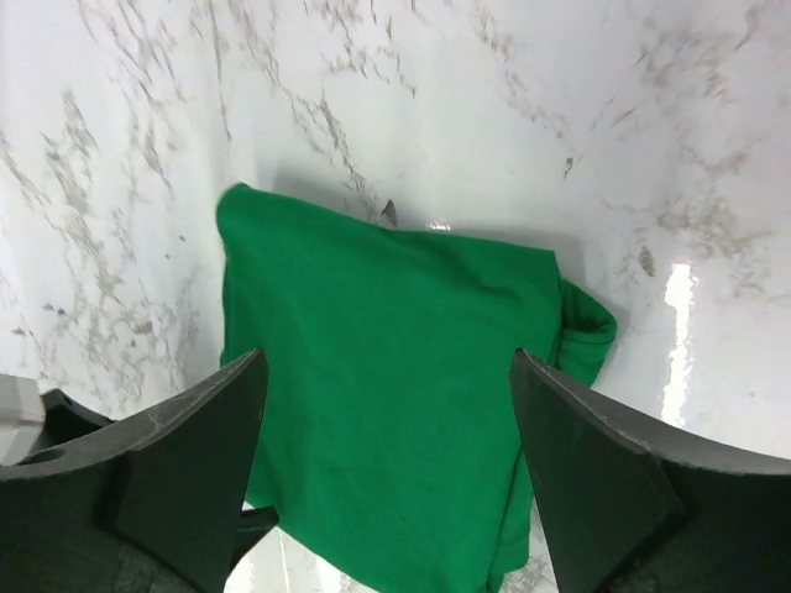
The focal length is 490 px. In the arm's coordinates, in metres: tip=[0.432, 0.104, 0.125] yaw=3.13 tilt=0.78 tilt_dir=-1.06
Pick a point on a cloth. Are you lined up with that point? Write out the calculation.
Cloth: pixel (388, 466)
Where the gripper would land if lowered vertically: (468, 307)
Offset right in the image ≈ -0.044 m
Offset up in the image ≈ -0.095 m
Image right, in the arm's axes = (cos(yaw), sin(yaw)) = (cos(3.13), sin(3.13)) = (-1.000, 0.012)
Image up, in the arm's axes = (-sin(yaw), cos(yaw)) = (-0.012, -1.000)
Move = offset right * image right + offset up * image up = -0.044 * (-1.000, 0.012) + (-0.095) * (-0.012, -1.000) = (0.045, 0.094) m
Target = tip + move = (0.432, 0.104) + (0.045, 0.094) = (0.477, 0.198) m
Length of the move = sqrt(0.045^2 + 0.094^2) = 0.104 m
Lined up (within 0.02 m)? 0.104 >= 0.02, so no
